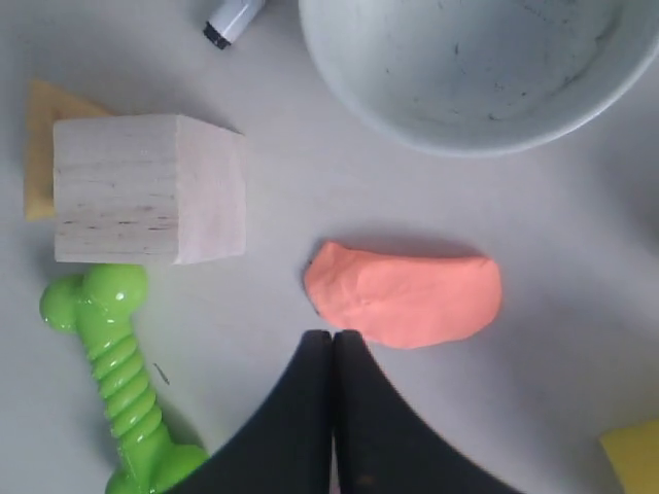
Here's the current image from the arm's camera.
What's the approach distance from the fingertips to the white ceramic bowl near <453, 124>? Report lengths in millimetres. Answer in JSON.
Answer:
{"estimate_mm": 109}
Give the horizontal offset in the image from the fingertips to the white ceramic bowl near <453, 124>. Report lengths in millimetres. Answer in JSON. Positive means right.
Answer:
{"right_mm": 51}
